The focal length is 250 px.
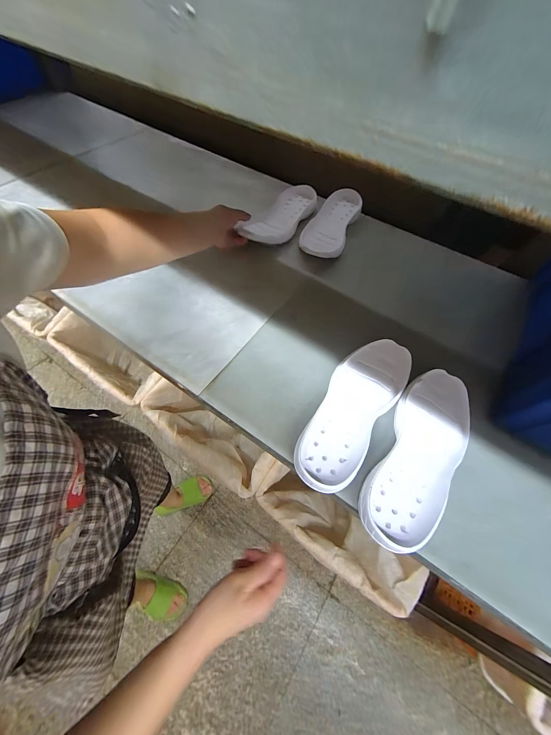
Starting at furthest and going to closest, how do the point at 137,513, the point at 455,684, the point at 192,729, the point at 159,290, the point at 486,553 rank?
the point at 455,684
the point at 192,729
the point at 159,290
the point at 137,513
the point at 486,553

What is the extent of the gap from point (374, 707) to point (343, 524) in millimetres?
653

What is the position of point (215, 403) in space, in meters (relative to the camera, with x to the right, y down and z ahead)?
(-0.093, 0.056, 0.394)

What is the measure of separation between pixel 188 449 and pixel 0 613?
634 mm

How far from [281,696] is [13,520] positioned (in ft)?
4.283

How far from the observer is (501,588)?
30.1 centimetres

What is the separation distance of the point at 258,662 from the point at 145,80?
144.0 cm

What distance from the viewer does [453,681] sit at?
3.137 ft

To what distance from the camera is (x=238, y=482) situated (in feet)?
2.417

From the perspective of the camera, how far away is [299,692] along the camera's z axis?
911 millimetres

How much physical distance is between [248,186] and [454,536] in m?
0.915

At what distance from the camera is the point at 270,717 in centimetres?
86.5

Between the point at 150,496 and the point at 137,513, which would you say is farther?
the point at 150,496

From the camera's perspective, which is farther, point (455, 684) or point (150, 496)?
point (455, 684)

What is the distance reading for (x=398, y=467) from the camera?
35.2 cm

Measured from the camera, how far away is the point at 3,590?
168 millimetres

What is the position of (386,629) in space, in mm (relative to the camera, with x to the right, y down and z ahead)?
(443, 1041, 1007)

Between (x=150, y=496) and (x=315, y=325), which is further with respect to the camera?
(x=150, y=496)

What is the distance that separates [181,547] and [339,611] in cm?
68.9

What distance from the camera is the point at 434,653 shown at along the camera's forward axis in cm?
99.4

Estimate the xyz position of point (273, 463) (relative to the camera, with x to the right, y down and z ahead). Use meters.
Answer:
(-0.005, 0.282, 0.745)

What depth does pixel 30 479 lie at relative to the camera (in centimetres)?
18.8

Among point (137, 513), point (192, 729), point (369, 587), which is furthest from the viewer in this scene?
point (192, 729)
